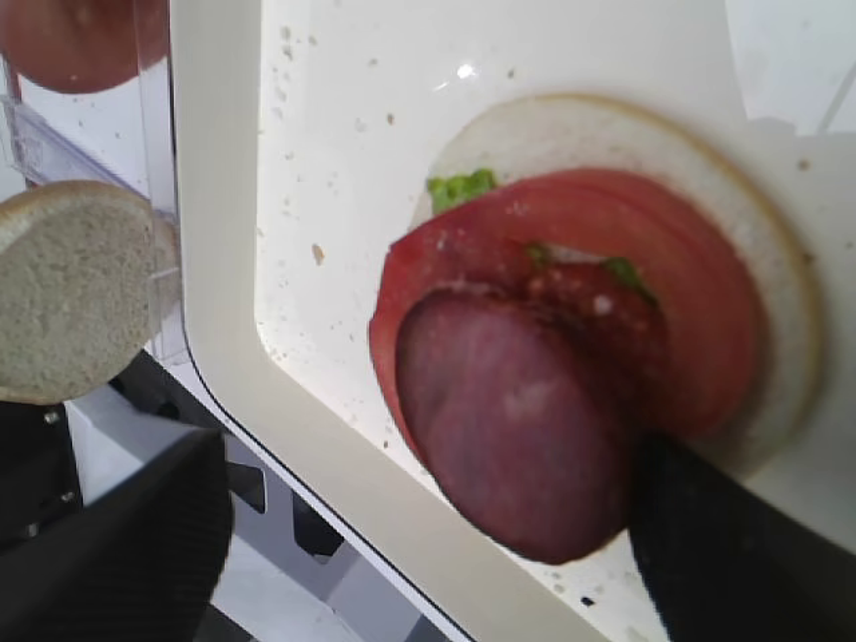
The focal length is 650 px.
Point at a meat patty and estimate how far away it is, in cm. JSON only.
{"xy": [515, 428], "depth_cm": 11.7}
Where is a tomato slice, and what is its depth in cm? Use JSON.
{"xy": [709, 274], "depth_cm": 10.9}
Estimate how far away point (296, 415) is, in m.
0.24
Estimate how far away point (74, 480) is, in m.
0.40
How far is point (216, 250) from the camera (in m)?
0.23
